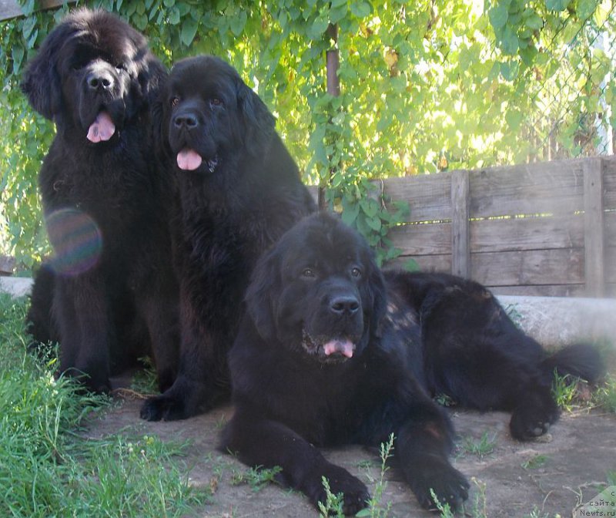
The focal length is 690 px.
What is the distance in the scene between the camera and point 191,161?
2.80m

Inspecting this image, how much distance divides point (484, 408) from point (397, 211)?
6.45 ft

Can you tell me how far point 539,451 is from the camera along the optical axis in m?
2.35

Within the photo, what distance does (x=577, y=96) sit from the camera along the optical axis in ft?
13.6

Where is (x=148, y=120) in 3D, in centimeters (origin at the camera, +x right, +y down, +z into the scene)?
(-71, -61, 306)

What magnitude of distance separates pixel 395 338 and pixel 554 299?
1380 mm

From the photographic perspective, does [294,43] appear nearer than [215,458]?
No

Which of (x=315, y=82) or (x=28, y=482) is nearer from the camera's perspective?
(x=28, y=482)

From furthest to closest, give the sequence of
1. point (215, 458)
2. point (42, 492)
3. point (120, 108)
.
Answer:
point (120, 108)
point (215, 458)
point (42, 492)

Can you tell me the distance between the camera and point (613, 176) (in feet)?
13.0

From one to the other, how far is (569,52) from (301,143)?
199 centimetres

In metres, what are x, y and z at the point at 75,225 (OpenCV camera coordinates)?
(-1.02, -0.15, 3.02)

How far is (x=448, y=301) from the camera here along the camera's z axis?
3236 millimetres

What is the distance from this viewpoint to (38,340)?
12.0 feet

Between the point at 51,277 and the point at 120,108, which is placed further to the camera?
the point at 51,277

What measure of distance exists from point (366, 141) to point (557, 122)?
1.38m

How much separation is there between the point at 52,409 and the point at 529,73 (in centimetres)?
332

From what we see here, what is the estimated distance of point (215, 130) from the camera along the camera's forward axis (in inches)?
110

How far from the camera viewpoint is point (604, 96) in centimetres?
417

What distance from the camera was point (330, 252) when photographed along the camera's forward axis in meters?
2.39

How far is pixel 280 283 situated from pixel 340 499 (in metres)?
0.87

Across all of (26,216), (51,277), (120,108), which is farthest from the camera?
(26,216)

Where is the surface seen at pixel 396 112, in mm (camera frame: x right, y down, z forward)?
(604, -1000, 4723)
